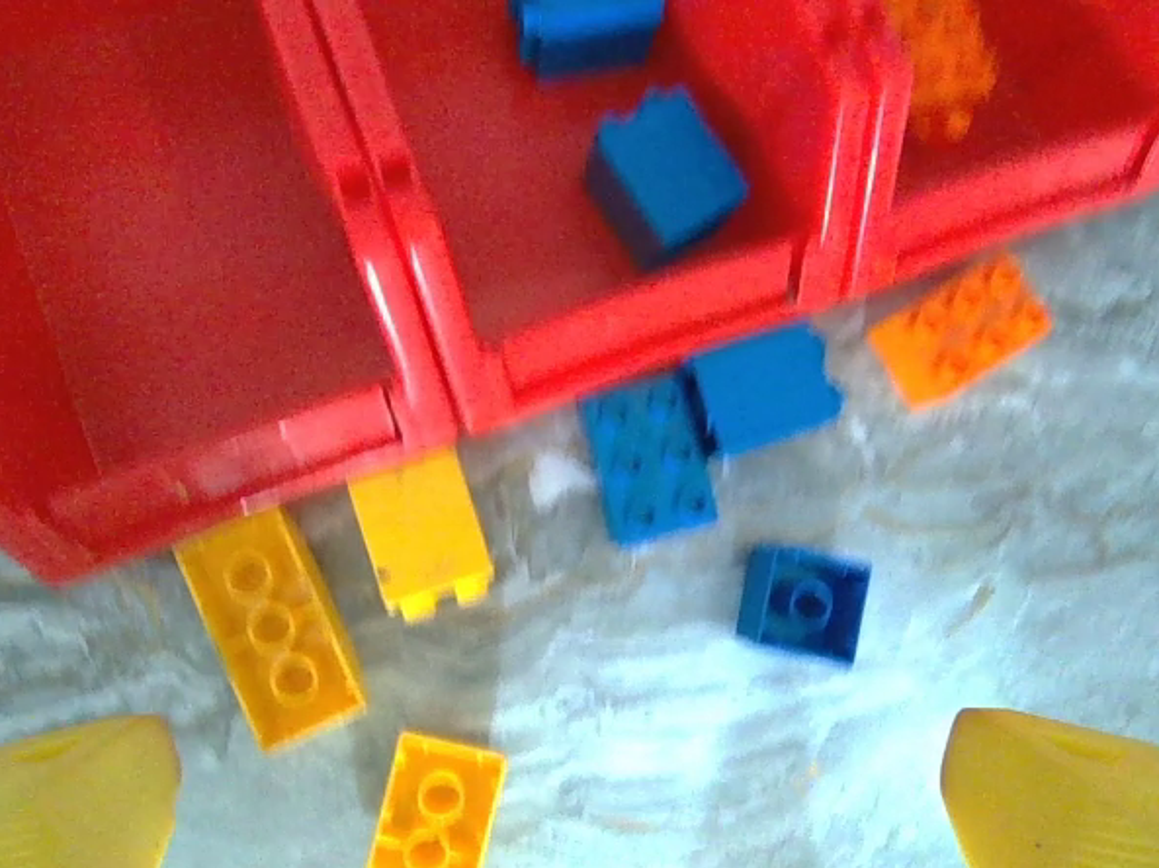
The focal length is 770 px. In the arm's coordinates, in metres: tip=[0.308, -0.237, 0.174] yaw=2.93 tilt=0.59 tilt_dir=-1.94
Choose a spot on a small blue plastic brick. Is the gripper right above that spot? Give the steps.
Small blue plastic brick: at (802, 605)
Going straight down, the gripper lands at: (507, 647)
Gap right in the image ≈ 0.090 m
Gap up in the image ≈ 0.013 m
Image right, in the arm's axes = (cos(yaw), sin(yaw)) = (cos(2.93), sin(2.93)) = (-0.978, 0.210)
Image up, in the arm's axes = (-sin(yaw), cos(yaw)) = (-0.210, -0.978)
Move = gap right * image right + gap up * image up = 0.090 * (-0.978, 0.210) + 0.013 * (-0.210, -0.978) = (-0.091, 0.006) m
Goal = tip + move = (0.308, -0.237) + (-0.091, 0.006) = (0.217, -0.231) m
Distance to move = sqrt((-0.091)^2 + 0.006^2) = 0.091 m
Lined up (within 0.02 m)? 0.091 >= 0.02, so no
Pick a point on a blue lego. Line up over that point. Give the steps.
Blue lego: at (567, 38)
Going straight down, the gripper lands at: (507, 647)
Gap right in the image ≈ 0.017 m
Gap up in the image ≈ 0.189 m
Image right, in the arm's axes = (cos(yaw), sin(yaw)) = (cos(2.93), sin(2.93)) = (-0.978, 0.210)
Image up, in the arm's axes = (-sin(yaw), cos(yaw)) = (-0.210, -0.978)
Move = gap right * image right + gap up * image up = 0.017 * (-0.978, 0.210) + 0.189 * (-0.210, -0.978) = (-0.056, -0.181) m
Goal = tip + move = (0.308, -0.237) + (-0.056, -0.181) = (0.252, -0.418) m
Distance to move = sqrt((-0.056)^2 + (-0.181)^2) = 0.189 m
Already lined up (within 0.02 m)? 0.189 >= 0.02, so no
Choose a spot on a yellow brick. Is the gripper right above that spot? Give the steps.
Yellow brick: at (251, 571)
Going straight down, the gripper lands at: (507, 647)
Gap right in the image ≈ -0.075 m
Gap up in the image ≈ 0.024 m
Image right, in the arm's axes = (cos(yaw), sin(yaw)) = (cos(2.93), sin(2.93)) = (-0.978, 0.210)
Image up, in the arm's axes = (-sin(yaw), cos(yaw)) = (-0.210, -0.978)
Move = gap right * image right + gap up * image up = -0.075 * (-0.978, 0.210) + 0.024 * (-0.210, -0.978) = (0.068, -0.039) m
Goal = tip + move = (0.308, -0.237) + (0.068, -0.039) = (0.376, -0.276) m
Distance to move = sqrt(0.068^2 + (-0.039)^2) = 0.078 m
Lined up (within 0.02 m)? 0.078 >= 0.02, so no
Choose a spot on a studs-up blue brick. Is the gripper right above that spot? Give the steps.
Studs-up blue brick: at (667, 184)
Going straight down, the gripper lands at: (507, 647)
Gap right in the image ≈ 0.045 m
Gap up in the image ≈ 0.137 m
Image right, in the arm's axes = (cos(yaw), sin(yaw)) = (cos(2.93), sin(2.93)) = (-0.978, 0.210)
Image up, in the arm's axes = (-sin(yaw), cos(yaw)) = (-0.210, -0.978)
Move = gap right * image right + gap up * image up = 0.045 * (-0.978, 0.210) + 0.137 * (-0.210, -0.978) = (-0.073, -0.125) m
Goal = tip + move = (0.308, -0.237) + (-0.073, -0.125) = (0.235, -0.362) m
Distance to move = sqrt((-0.073)^2 + (-0.125)^2) = 0.145 m
Lined up (within 0.02 m)? 0.145 >= 0.02, so no
